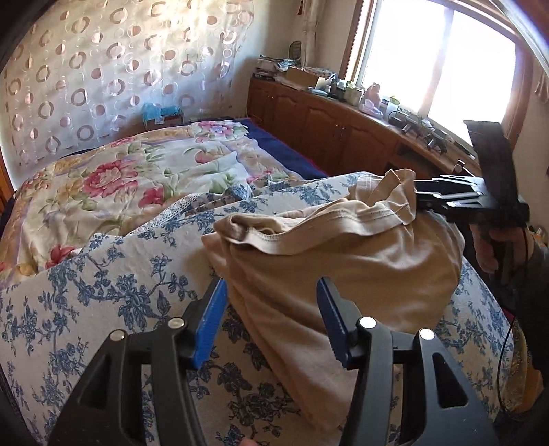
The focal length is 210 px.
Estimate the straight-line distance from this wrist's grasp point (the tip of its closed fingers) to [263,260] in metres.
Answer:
0.019

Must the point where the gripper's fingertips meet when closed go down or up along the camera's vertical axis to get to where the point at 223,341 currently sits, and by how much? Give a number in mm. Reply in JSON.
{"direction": "down", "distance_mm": 44}

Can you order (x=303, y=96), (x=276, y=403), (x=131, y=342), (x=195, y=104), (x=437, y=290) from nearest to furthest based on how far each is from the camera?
(x=131, y=342) → (x=276, y=403) → (x=437, y=290) → (x=303, y=96) → (x=195, y=104)

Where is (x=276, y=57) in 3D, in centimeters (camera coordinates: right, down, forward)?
(3.0, -176.3, 165.1)

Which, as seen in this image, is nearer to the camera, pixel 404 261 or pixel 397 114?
pixel 404 261

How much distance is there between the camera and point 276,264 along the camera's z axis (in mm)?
141

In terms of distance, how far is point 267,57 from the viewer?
147.7 cm

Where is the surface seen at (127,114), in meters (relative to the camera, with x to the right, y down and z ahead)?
(-1.175, -0.919, 1.220)

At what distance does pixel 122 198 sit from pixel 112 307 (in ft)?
2.008

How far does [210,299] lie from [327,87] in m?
1.803

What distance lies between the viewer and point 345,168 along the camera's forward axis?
1.350 meters

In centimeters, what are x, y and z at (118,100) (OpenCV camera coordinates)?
(-121.1, -99.8, 108.8)

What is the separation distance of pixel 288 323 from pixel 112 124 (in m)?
1.897

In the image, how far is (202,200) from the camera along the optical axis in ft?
1.842

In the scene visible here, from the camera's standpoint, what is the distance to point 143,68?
3.453 ft

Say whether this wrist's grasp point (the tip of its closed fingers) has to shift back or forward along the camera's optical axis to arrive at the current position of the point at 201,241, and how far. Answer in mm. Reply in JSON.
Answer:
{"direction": "forward", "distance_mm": 47}

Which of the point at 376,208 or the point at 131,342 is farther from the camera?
the point at 376,208

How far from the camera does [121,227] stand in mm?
477

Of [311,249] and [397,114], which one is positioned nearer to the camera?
[311,249]

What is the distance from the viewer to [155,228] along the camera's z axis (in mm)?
183

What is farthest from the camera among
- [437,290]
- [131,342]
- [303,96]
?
[303,96]

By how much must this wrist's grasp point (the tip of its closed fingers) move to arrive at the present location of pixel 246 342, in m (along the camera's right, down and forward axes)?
(-0.018, 0.045, 0.000)

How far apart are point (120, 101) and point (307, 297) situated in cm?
187.7

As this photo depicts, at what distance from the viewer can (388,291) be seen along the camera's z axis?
0.429 ft

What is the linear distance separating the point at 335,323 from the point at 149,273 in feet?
0.481

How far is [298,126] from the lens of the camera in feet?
5.015

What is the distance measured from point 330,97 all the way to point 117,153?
1463mm
